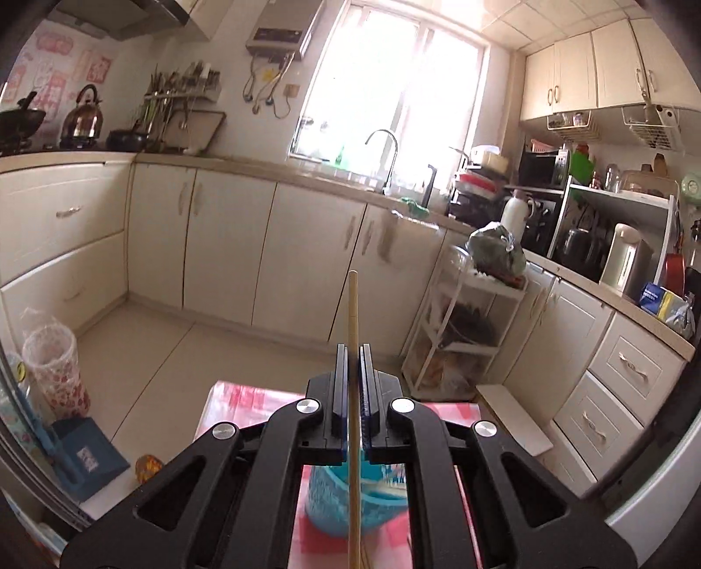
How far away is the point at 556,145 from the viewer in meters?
1.12

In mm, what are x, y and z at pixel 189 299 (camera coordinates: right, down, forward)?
(-759, 72, 1124)

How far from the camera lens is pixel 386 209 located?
105.8cm

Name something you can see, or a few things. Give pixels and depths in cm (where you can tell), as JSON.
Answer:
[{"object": "white shelf cart", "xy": [464, 324], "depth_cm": 110.4}, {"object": "patterned bag", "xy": [54, 367]}, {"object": "pale wooden chopstick", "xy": [352, 315]}, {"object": "blue cut-out basket", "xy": [324, 494], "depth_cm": 18.4}]

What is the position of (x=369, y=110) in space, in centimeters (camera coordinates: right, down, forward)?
(12.6, -107.5, 141.7)

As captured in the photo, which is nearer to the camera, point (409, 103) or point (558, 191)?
point (558, 191)

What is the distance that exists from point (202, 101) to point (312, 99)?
0.69m

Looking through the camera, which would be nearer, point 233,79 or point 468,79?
point 233,79

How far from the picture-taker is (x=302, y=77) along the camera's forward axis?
124.8cm

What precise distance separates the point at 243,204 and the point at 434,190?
1209 millimetres

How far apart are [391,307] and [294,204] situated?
613 mm

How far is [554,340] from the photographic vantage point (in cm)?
78.7

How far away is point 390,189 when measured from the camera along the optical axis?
1.42m

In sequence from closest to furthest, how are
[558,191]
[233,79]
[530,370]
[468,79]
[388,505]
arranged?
[388,505]
[530,370]
[558,191]
[233,79]
[468,79]

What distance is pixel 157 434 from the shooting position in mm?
590

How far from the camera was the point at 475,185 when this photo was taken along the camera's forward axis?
125.3 cm

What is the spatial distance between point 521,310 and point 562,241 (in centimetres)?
44.1

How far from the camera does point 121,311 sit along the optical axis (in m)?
1.00
